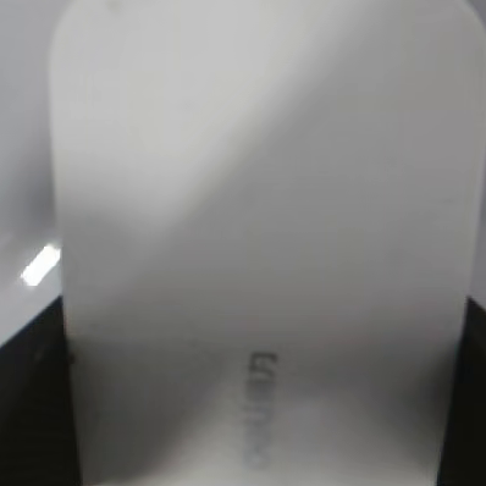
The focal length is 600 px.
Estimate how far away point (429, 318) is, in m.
0.089
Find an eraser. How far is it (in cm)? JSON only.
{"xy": [271, 160], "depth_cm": 8.4}
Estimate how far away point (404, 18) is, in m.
0.079
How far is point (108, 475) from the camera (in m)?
0.097
